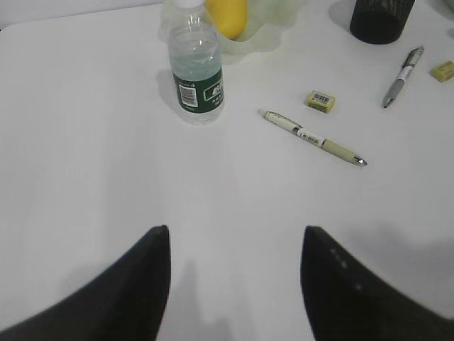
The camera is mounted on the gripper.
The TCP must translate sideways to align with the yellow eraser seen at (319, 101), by 4.5 inches to the right.
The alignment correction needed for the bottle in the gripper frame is 1.5 inches to the left and 1.9 inches up.
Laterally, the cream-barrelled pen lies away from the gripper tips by 4.6 inches to the right.
